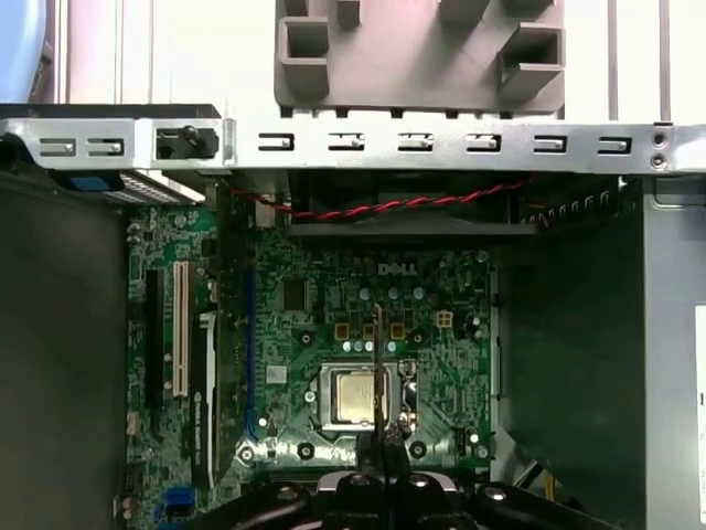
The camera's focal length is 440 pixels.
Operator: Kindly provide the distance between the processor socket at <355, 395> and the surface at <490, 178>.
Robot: About 18.5 cm apart.
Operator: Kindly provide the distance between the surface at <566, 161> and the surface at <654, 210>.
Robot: About 4.4 cm apart.
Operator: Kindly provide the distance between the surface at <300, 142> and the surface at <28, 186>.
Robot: About 14.7 cm apart.
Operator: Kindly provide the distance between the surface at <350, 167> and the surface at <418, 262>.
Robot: About 16.7 cm apart.
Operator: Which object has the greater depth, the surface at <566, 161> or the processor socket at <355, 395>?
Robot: The processor socket at <355, 395> lies farther out.
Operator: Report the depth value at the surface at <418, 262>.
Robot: The surface at <418, 262> sits about 29.8 cm away.
